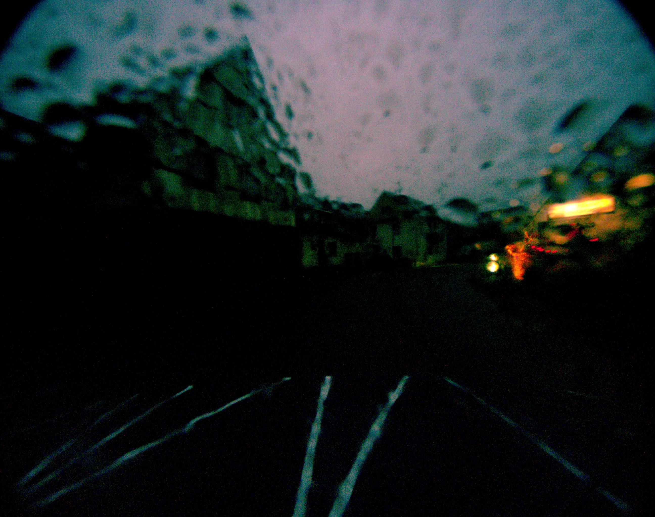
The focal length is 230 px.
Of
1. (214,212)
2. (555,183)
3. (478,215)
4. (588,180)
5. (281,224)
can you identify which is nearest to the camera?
(214,212)

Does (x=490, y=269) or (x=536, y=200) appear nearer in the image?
(x=536, y=200)

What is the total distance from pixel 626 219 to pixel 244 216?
15941 mm

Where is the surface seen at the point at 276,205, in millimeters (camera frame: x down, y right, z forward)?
(-2529, -2397, 10551)

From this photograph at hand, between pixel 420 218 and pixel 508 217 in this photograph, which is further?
pixel 508 217

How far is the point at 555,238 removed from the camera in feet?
39.2

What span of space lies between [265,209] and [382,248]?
27232 millimetres

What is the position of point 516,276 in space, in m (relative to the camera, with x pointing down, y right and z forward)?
(1.01, 12.09, 14.80)

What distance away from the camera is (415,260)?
30558 mm

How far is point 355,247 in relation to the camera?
26.3 meters

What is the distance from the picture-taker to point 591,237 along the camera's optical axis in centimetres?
1089

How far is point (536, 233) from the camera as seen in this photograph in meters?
12.6

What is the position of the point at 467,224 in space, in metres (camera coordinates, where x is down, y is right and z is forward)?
(-8.24, 31.25, 51.97)

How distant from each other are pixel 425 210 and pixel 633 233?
24907 millimetres

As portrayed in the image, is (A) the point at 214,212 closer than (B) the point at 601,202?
Yes

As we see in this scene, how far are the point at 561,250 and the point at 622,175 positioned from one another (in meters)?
3.80

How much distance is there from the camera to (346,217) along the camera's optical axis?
3016 centimetres

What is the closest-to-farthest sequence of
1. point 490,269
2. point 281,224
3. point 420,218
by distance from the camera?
point 281,224 < point 490,269 < point 420,218

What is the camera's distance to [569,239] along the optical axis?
11.5 metres

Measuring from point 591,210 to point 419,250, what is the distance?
19.8m

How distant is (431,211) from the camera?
33.9m

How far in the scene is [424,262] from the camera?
31.6 meters

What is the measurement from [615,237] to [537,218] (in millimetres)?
2949
